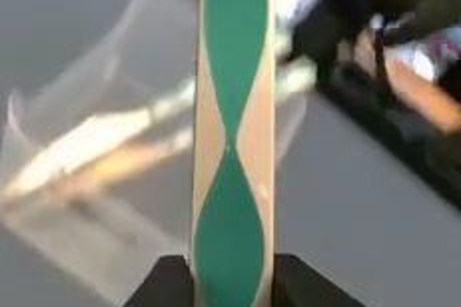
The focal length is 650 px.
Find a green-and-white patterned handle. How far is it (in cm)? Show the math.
Location: (232, 202)
Edges: (195, 116), (271, 117)
Span in the image = √((271 − 195)² + (117 − 116)²) = 76 px
Actual span ≈ 1.1 cm
Distance from the camera = focal length × actual span ÷ span in the image = 650 × 1.1 ÷ 76 = 9.4 cm
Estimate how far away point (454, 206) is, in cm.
59.2
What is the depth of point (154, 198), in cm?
43.9
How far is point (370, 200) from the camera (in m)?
0.544
